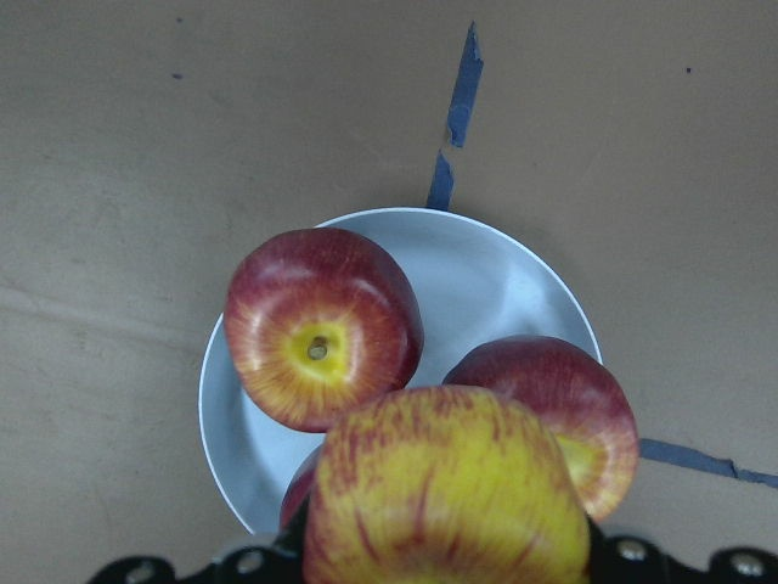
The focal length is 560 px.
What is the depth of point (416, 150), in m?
0.256
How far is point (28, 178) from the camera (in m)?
0.261
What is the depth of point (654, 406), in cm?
27.3
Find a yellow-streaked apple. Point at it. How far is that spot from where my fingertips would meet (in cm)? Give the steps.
Where the fingertips would meet: at (433, 497), depth ≈ 16.0 cm
Yellow-streaked apple: at (552, 376), depth ≈ 20.5 cm
Ahead = object depth − fingertip depth = 20.5 − 16.0 = 4.5 cm
Right of the fingertips ≈ 4.7 cm
Down from the fingertips ≈ -2.8 cm
Distance = √(ahead² + right² + down²) = √(4.5² + 4.7² + (-2.8)²) = 7.1 cm
